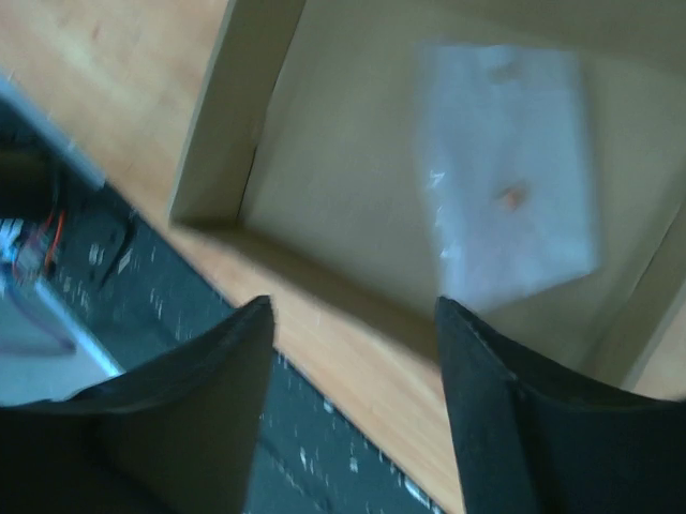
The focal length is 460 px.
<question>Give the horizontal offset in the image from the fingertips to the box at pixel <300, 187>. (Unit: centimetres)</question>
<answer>left 3.3</answer>
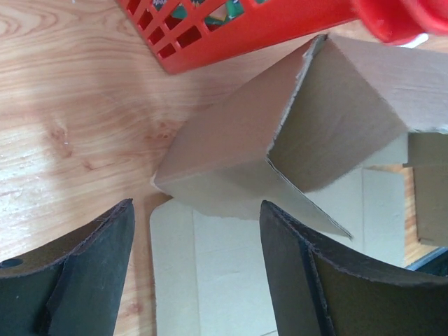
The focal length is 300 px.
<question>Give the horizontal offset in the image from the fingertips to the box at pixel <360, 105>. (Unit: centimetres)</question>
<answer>right 6.6</answer>
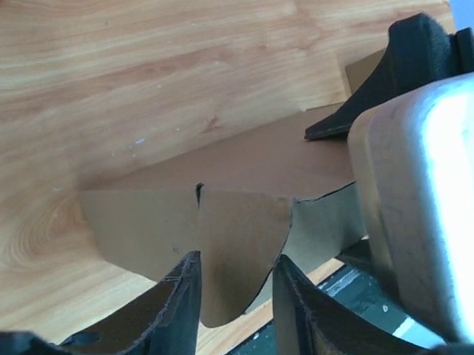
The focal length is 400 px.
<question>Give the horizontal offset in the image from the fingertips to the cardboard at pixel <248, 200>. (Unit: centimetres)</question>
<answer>right 0.4</answer>
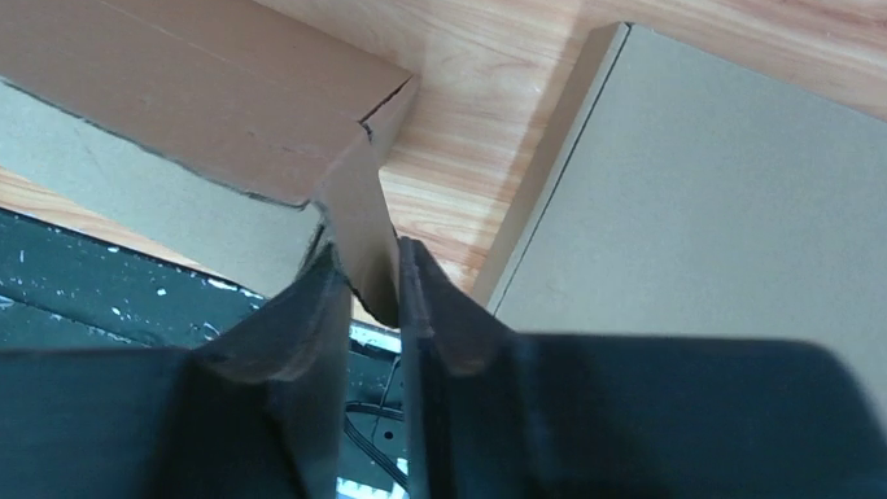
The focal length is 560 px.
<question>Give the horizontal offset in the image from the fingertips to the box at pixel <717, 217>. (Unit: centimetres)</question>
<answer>right 16.9</answer>
